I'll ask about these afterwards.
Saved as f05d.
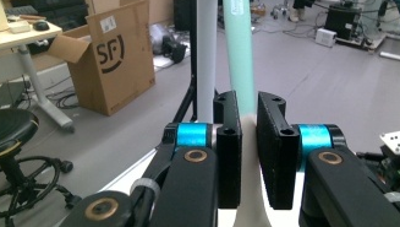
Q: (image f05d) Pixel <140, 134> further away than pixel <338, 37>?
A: No
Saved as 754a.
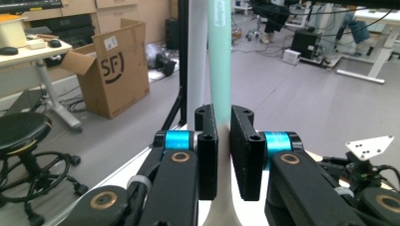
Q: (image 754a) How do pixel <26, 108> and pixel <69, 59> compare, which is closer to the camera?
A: Pixel <69, 59>
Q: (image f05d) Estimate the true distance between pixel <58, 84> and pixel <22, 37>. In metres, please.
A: 0.98 metres
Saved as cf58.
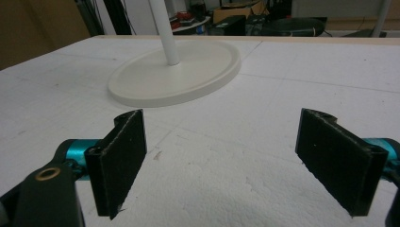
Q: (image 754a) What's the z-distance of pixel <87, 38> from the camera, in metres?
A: 2.38 metres
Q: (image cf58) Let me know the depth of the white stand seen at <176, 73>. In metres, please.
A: 0.29 metres
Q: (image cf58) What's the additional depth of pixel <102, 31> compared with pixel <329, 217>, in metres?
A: 1.45 metres
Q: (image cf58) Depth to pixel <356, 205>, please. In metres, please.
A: 0.07 metres
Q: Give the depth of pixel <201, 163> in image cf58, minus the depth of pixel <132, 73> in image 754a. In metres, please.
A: -1.67 metres
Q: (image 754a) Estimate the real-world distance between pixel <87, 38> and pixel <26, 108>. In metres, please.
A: 1.01 metres
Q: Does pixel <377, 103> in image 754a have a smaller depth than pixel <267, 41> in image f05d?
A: Yes
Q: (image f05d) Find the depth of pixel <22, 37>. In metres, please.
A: 1.29 metres
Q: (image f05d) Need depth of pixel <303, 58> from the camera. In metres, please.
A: 2.64 metres
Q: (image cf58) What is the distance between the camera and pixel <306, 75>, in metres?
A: 0.25 metres
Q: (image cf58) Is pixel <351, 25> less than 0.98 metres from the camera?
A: No
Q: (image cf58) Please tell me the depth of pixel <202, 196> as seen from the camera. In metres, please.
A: 0.14 metres
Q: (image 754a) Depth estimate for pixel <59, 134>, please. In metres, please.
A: 1.58 metres
